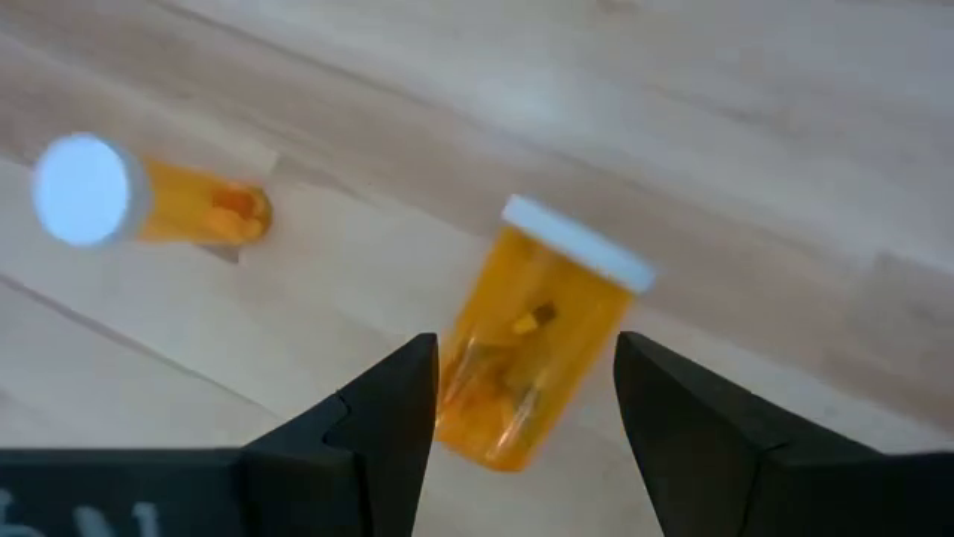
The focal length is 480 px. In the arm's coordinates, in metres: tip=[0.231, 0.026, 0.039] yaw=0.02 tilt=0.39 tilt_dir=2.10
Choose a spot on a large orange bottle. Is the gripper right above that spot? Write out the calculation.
Large orange bottle: at (531, 336)
Going straight down, the gripper lands at: (541, 332)
Offset right in the picture ≈ -0.003 m
Offset up in the picture ≈ -0.001 m
Picture right, in the arm's axes = (cos(yaw), sin(yaw)) = (cos(0.02), sin(0.02)) = (1.000, 0.020)
Picture up, in the arm's axes = (-sin(yaw), cos(yaw)) = (-0.020, 1.000)
Move = offset right · picture right + offset up · picture up = -0.003 · (1.000, 0.020) + (-0.001) · (-0.020, 1.000) = (-0.003, -0.001) m
Goal = tip + move = (0.231, 0.026) + (-0.003, -0.001) = (0.228, 0.025) m
Length of the move = √((-0.003)² + (-0.001)²) = 0.003 m
Lined up (within 0.02 m)? 0.003 < 0.02, so yes
